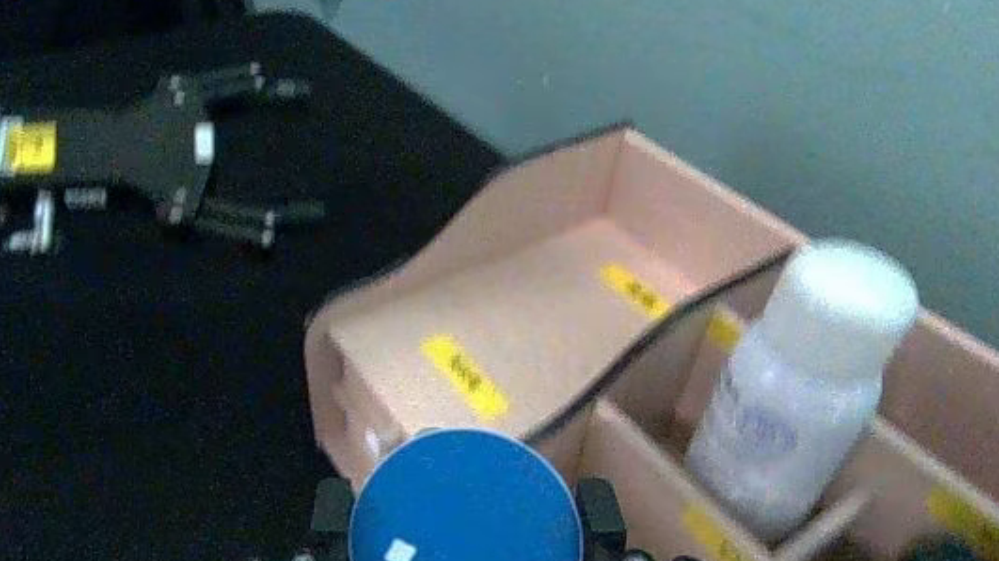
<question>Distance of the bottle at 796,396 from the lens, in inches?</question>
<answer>~8.5 inches</answer>
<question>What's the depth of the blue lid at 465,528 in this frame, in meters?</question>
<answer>~0.152 meters</answer>
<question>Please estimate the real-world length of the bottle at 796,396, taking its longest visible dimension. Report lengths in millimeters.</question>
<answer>~98 millimeters</answer>
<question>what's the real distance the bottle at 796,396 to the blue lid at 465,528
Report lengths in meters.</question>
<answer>~0.120 meters</answer>
